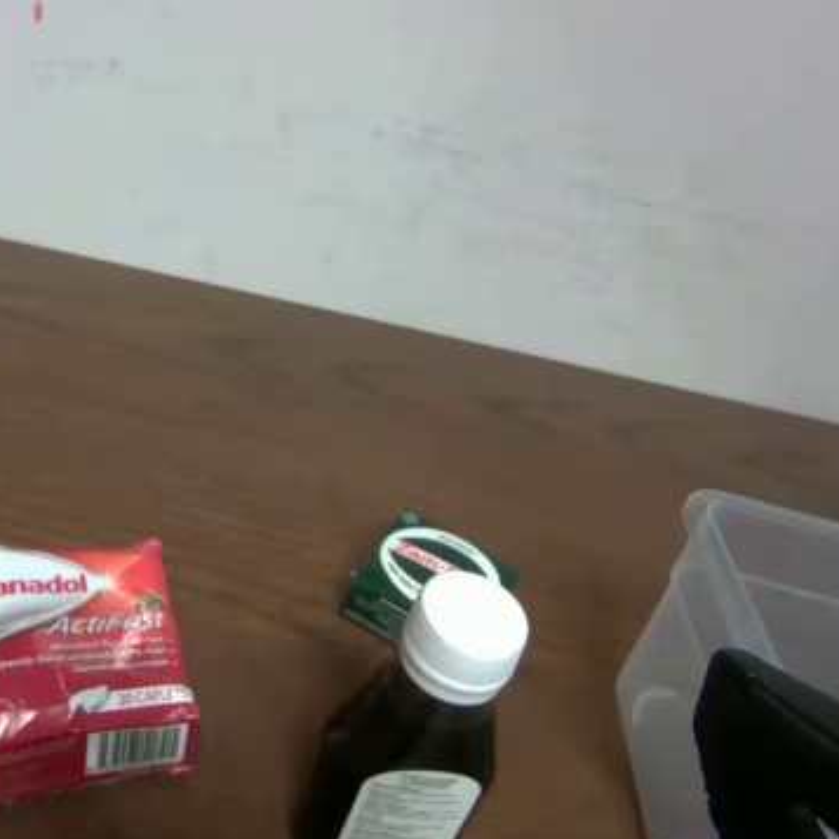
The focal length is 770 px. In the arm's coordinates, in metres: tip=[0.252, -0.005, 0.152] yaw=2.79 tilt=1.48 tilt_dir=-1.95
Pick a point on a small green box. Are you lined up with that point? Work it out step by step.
Small green box: at (419, 551)
Spot straight below the gripper: below the image
Error right in the image ≈ 0.082 m
Error up in the image ≈ 0.204 m
Image right, in the arm's axes = (cos(yaw), sin(yaw)) = (cos(2.79), sin(2.79)) = (-0.939, 0.344)
Image up, in the arm's axes = (-sin(yaw), cos(yaw)) = (-0.344, -0.939)
Move = error right × image right + error up × image up = 0.082 × (-0.939, 0.344) + 0.204 × (-0.344, -0.939) = (-0.147, -0.163) m
Target = tip + move = (0.252, -0.005) + (-0.147, -0.163) = (0.105, -0.168) m
Length of the move = √((-0.147)² + (-0.163)²) = 0.219 m
Lined up (within 0.02 m)? 0.219 ≥ 0.02, so no
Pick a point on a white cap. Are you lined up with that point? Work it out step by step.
White cap: at (466, 621)
Spot straight below the gripper: below the image
Error right in the image ≈ 0.053 m
Error up in the image ≈ 0.076 m
Image right, in the arm's axes = (cos(yaw), sin(yaw)) = (cos(2.79), sin(2.79)) = (-0.939, 0.344)
Image up, in the arm's axes = (-sin(yaw), cos(yaw)) = (-0.344, -0.939)
Move = error right × image right + error up × image up = 0.053 × (-0.939, 0.344) + 0.076 × (-0.344, -0.939) = (-0.076, -0.053) m
Target = tip + move = (0.252, -0.005) + (-0.076, -0.053) = (0.176, -0.058) m
Length of the move = √((-0.076)² + (-0.053)²) = 0.093 m
Lined up (within 0.02 m)? 0.093 ≥ 0.02, so no
